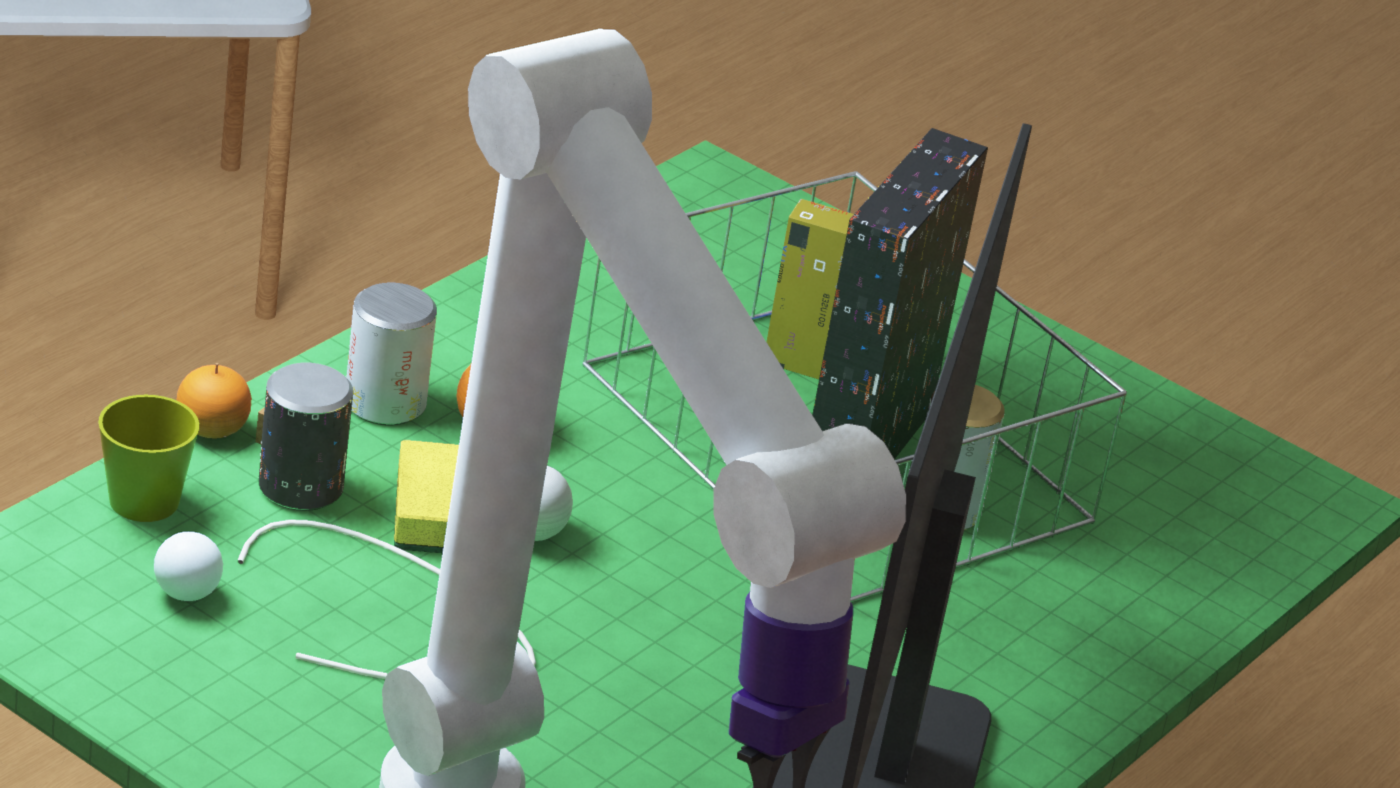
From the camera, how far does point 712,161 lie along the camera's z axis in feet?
11.955

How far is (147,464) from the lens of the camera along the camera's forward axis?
2.964 m

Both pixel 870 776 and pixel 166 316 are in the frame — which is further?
pixel 166 316

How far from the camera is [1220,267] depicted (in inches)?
205.03

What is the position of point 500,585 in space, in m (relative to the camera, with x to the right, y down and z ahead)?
(-0.146, 0.141, 2.599)

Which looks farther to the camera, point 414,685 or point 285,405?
point 285,405

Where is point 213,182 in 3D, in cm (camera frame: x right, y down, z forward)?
(-68.9, -30.0, 501.4)

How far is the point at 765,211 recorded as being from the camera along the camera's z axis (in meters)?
3.576

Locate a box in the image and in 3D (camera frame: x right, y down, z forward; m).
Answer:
[899, 291], at (0.171, -0.088, 3.038)

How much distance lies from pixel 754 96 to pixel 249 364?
3.664 ft

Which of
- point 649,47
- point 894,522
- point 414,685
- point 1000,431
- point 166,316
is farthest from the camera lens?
point 649,47

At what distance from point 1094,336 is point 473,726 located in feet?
8.107

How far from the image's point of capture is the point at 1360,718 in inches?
171.50

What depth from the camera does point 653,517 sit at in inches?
122.73

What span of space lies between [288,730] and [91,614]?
210mm

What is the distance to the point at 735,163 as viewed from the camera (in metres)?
3.647

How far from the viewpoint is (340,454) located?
3.038m

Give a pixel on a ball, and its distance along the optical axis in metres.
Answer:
(188,566), 2.894 metres

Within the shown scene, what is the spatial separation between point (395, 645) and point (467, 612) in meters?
0.320
